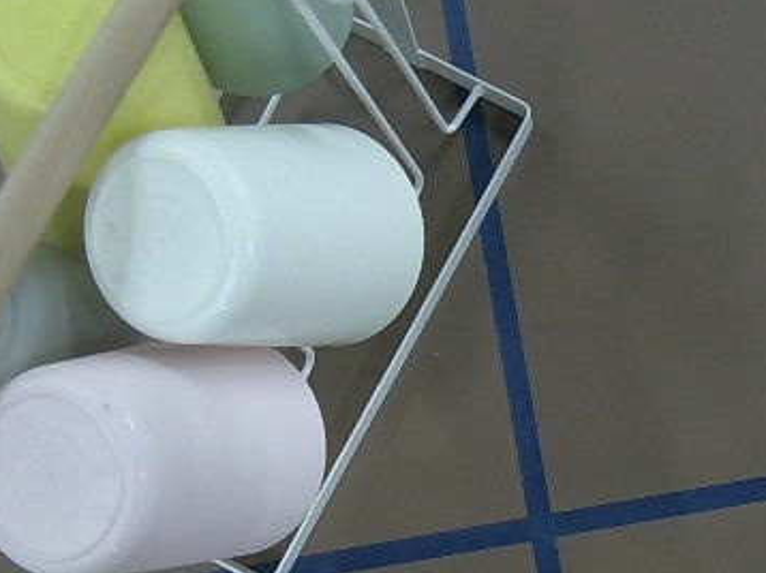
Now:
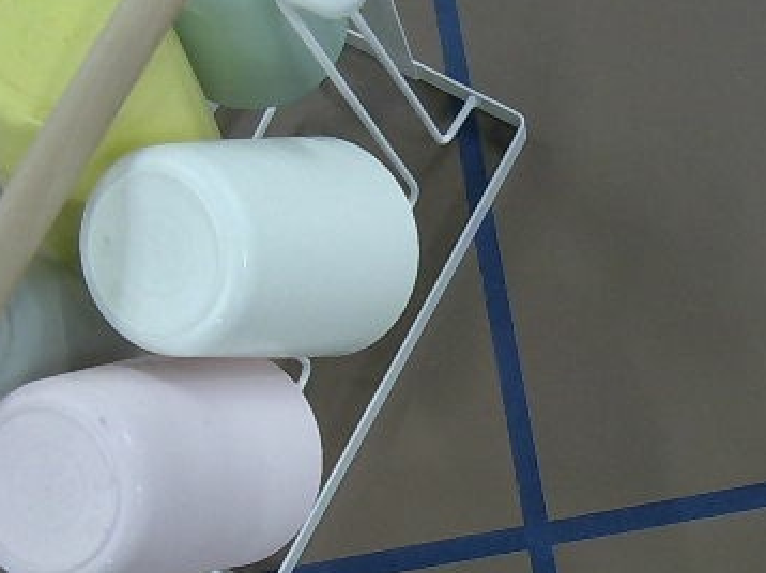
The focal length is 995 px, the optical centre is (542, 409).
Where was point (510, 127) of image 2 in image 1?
[516, 117]
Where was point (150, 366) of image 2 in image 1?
[154, 353]
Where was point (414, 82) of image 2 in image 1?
[419, 71]
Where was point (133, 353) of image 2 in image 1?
[137, 340]
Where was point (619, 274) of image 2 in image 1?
[624, 266]
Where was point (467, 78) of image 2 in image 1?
[473, 67]
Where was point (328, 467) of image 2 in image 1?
[331, 457]
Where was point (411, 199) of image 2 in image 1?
[417, 188]
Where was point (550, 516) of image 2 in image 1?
[554, 508]
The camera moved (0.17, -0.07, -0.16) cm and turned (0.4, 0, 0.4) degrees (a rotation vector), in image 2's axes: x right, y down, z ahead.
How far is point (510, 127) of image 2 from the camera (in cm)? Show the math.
In image 1: (516, 117)
Lens distortion: small
Without the rotation = (516, 117) rotated by (-0.4, 0, -0.4) degrees = (514, 125)
Parallax in x = 514 − 510 = 4 px, too small to triangulate
Depth by eye ≈ 43.3 cm
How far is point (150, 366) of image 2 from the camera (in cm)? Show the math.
In image 1: (154, 353)
Lens distortion: small
Without the rotation = (154, 353) rotated by (-0.4, 0, -0.4) degrees = (154, 363)
Parallax in x = 154 − 150 = 4 px, too small to triangulate
Depth by eye ≈ 28.2 cm
